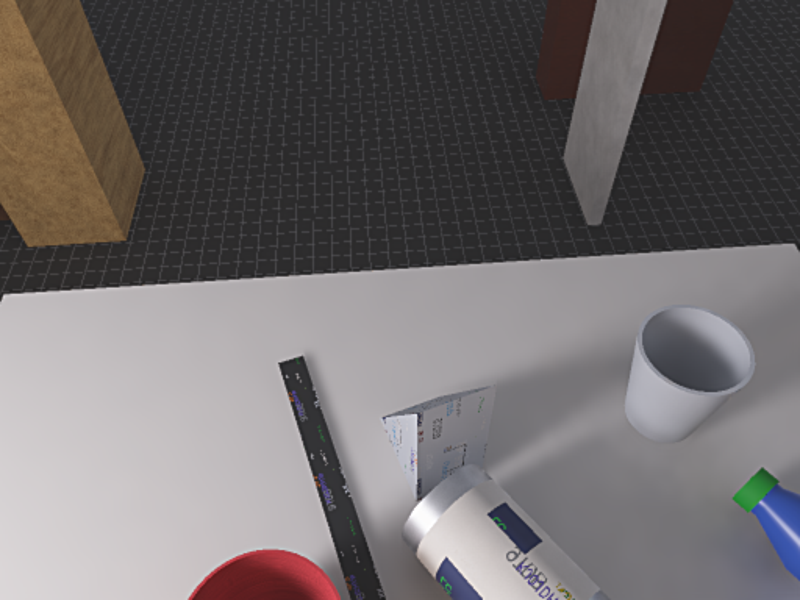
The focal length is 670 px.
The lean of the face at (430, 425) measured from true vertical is 0°.
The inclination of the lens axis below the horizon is 50°.
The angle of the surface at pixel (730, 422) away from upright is 90°.
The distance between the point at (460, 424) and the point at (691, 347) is 20.6 cm.
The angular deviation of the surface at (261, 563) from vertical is 2°.
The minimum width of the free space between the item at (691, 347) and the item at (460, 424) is 11.5 cm.
